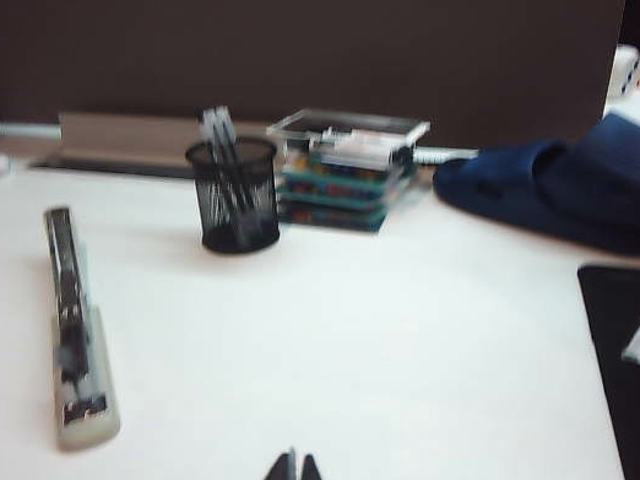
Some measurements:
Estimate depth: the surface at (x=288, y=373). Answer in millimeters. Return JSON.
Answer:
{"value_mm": 414}
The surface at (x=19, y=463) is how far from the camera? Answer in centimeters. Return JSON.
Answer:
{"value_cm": 35.4}
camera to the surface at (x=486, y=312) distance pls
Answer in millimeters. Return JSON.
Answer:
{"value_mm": 469}
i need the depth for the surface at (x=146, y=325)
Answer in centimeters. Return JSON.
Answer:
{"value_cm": 47.7}
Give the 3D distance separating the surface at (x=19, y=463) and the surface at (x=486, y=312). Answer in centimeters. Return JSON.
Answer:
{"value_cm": 35.6}
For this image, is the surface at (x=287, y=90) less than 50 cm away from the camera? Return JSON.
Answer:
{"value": false}
